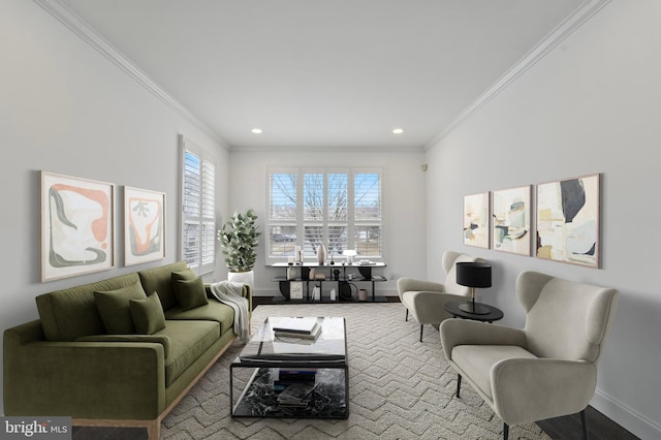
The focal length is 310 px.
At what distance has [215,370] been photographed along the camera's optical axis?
9.96ft

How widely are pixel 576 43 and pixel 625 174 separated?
116cm

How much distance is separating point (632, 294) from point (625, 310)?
0.43 ft

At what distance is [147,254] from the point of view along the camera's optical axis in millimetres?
3447

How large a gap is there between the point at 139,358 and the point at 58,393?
1.78 feet

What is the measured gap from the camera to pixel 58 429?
6.40 feet

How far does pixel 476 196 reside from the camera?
162 inches

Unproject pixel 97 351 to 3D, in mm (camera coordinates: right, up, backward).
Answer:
(-1490, -842, -1952)

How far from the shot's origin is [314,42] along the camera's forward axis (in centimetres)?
273

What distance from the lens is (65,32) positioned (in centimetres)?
240

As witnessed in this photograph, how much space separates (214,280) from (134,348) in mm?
3507

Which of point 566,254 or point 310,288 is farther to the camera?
point 310,288

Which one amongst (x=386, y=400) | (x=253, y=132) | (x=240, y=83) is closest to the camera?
(x=386, y=400)

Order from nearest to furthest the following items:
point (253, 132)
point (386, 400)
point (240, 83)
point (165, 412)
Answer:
point (165, 412), point (386, 400), point (240, 83), point (253, 132)

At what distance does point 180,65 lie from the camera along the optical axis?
3.12 meters

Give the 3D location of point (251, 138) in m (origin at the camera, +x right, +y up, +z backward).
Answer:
(-1.46, 1.50, -5.65)

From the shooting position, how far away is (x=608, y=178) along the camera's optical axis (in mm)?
2211

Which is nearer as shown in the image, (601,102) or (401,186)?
(601,102)

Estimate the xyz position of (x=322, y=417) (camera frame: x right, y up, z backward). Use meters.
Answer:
(-0.06, -1.47, -2.26)

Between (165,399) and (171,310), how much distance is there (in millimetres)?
1452

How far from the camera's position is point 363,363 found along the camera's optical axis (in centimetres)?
318

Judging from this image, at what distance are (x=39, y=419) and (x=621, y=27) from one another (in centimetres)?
465

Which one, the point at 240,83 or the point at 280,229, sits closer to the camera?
the point at 240,83
